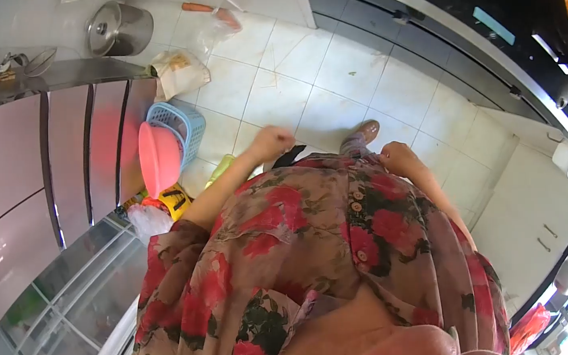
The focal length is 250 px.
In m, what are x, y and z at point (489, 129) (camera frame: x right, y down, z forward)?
(1.130, -0.278, 1.009)

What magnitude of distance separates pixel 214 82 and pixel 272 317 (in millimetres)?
1284

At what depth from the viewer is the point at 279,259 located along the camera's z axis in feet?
0.724

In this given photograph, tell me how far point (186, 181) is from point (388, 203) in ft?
4.599

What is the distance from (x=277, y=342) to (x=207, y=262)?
0.344 ft

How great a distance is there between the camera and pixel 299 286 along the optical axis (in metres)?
0.202

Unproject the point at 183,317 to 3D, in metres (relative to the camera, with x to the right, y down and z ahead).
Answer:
(-0.086, 0.112, 0.168)

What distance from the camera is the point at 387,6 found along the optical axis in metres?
0.431

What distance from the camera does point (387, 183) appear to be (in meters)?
0.315

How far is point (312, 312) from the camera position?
189 mm

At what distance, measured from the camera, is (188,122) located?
1102 mm

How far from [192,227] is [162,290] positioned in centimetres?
16.2

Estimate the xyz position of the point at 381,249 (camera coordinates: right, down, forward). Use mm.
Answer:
(102, 77, 242)

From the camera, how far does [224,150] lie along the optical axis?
4.509 feet

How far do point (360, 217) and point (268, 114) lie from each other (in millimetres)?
1079

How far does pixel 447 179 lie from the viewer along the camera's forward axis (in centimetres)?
114.7

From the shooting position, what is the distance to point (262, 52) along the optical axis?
3.755ft

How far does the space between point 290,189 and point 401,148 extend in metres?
0.301
